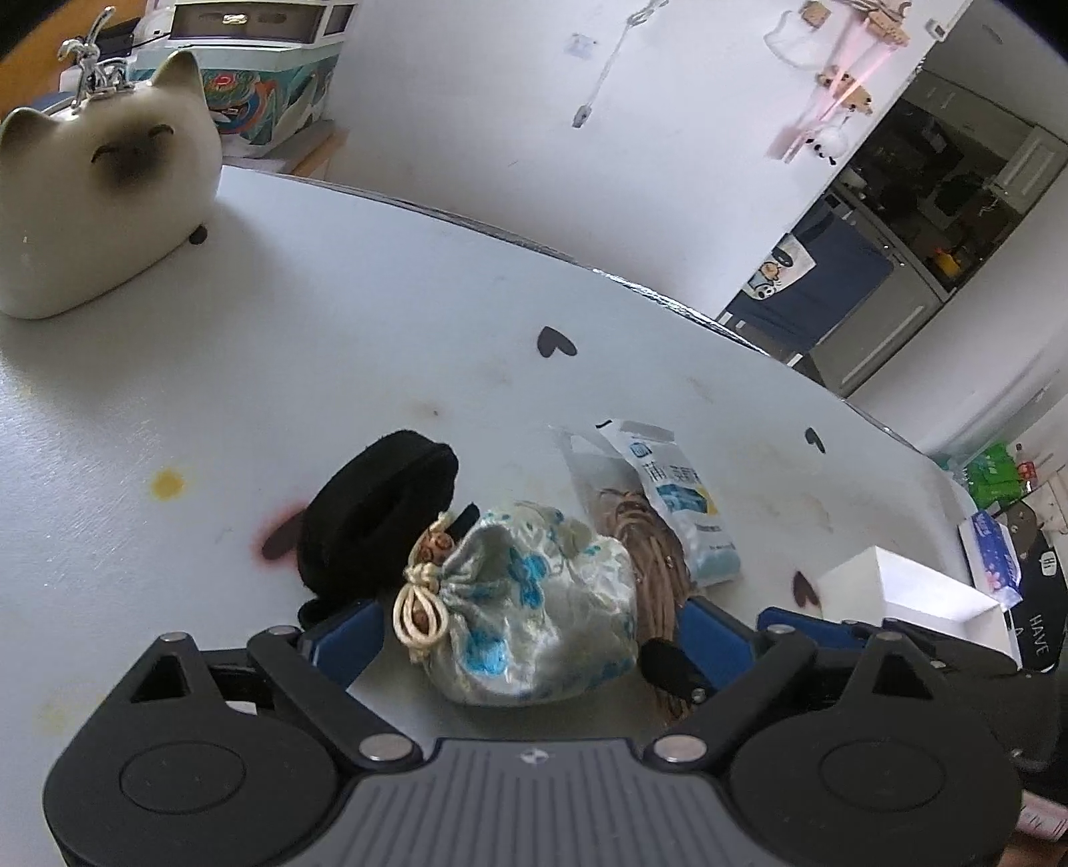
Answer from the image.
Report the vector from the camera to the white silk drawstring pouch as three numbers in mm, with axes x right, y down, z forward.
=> (-4, 38, 150)
